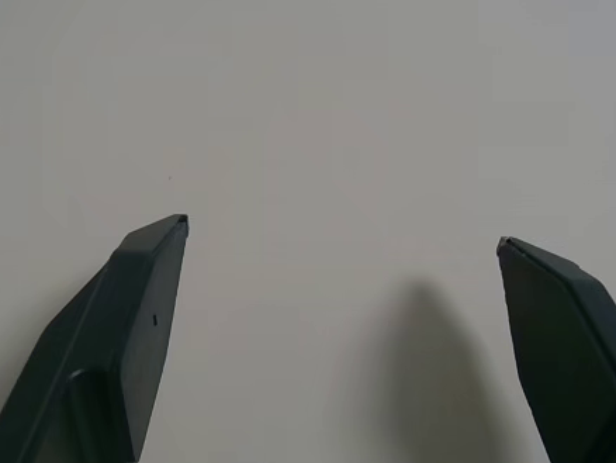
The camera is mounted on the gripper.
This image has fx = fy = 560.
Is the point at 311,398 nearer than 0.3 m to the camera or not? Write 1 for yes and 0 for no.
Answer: 1
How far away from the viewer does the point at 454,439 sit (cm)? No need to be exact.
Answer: Roughly 14 cm.
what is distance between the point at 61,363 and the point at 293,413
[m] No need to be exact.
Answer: Roughly 0.08 m in a straight line.
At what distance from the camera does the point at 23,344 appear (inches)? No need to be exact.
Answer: It's about 6 in away.
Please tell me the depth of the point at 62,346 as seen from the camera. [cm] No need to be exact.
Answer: 8 cm from the camera.
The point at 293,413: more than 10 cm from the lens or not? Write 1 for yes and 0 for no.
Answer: 1
